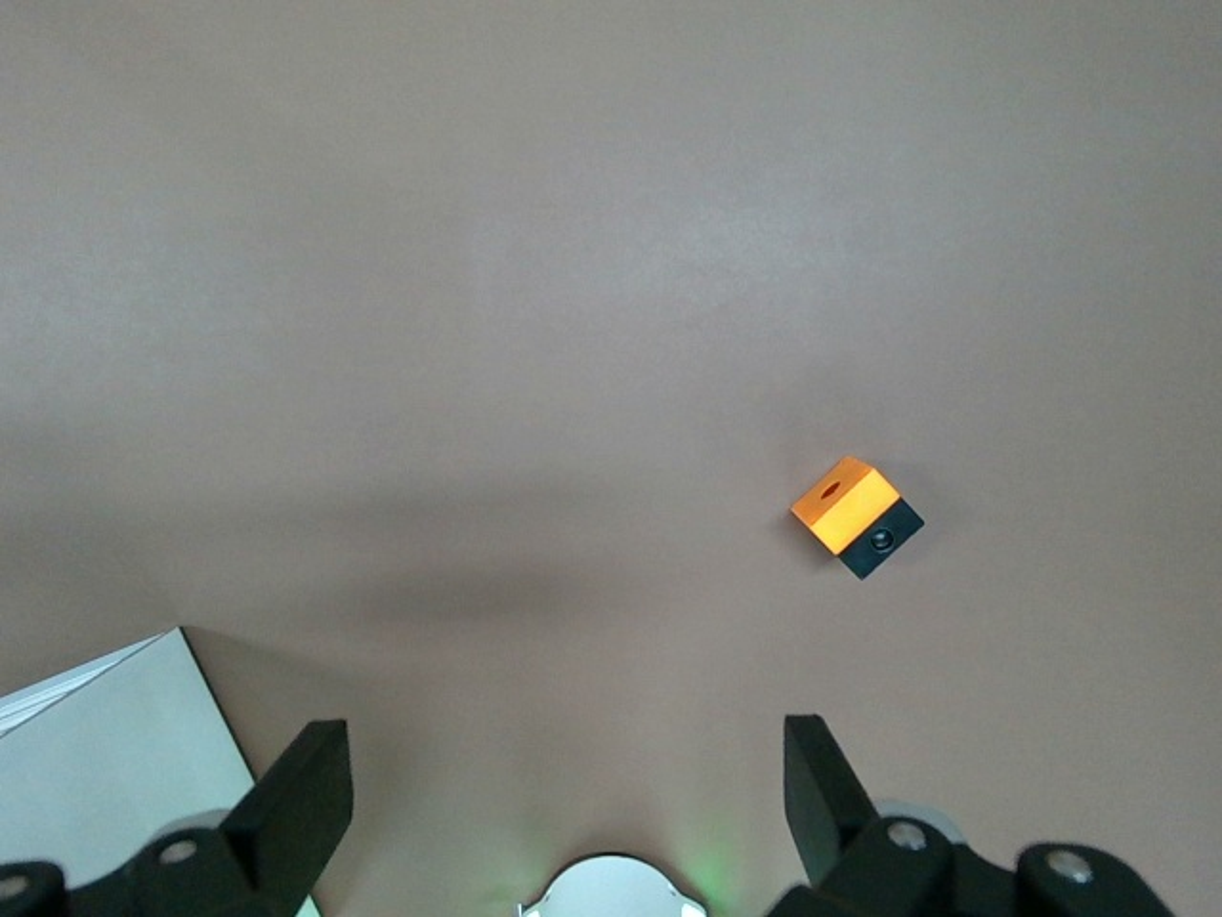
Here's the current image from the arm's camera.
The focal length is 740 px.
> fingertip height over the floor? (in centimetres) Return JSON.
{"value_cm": 50.7}
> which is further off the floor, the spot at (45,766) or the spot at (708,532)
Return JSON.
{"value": "spot at (45,766)"}
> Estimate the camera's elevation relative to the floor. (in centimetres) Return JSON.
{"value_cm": 65.9}
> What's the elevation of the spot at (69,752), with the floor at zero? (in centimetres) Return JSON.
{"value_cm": 17.1}
